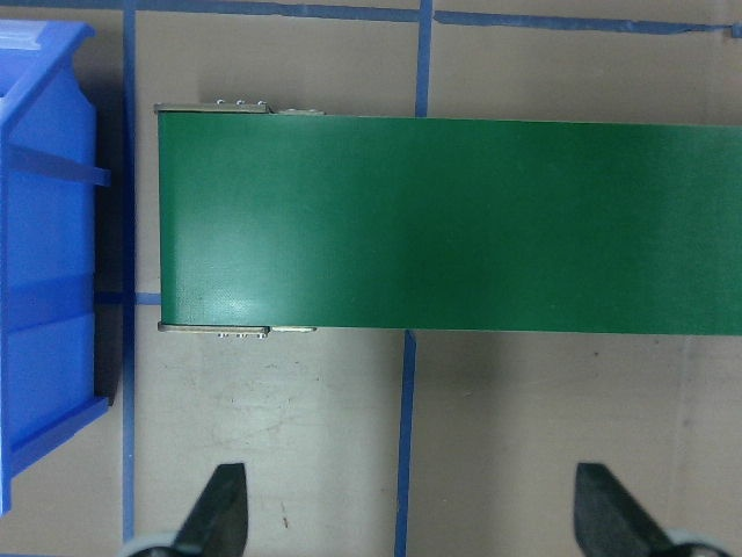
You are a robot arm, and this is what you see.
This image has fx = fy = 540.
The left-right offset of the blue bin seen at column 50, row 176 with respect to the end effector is 23 centimeters left.
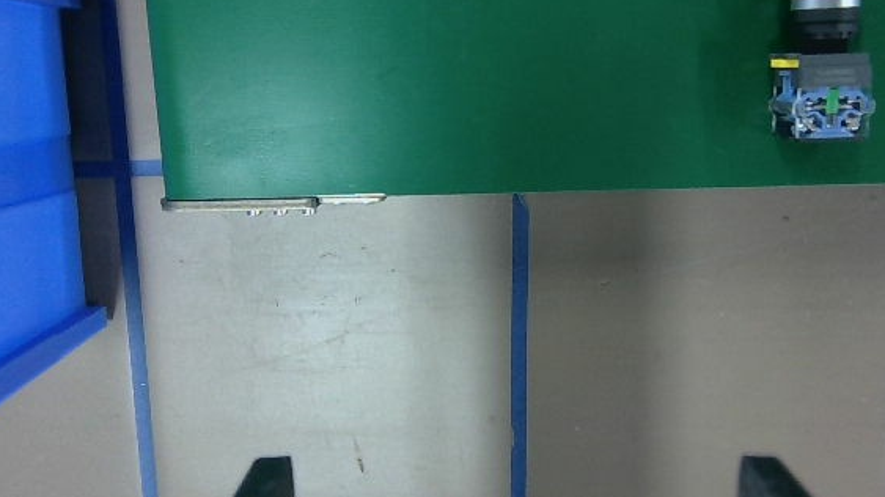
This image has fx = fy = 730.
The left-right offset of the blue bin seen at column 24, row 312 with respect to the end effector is 25 centimeters left.
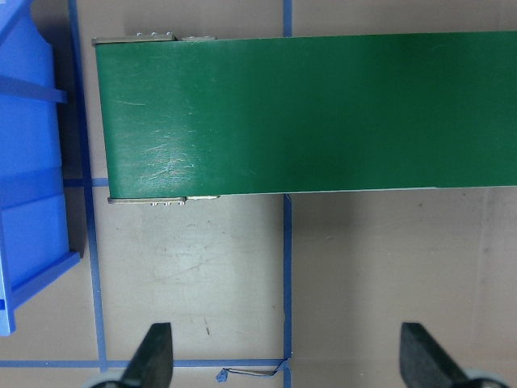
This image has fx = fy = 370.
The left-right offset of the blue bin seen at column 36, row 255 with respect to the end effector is 25 centimeters left.
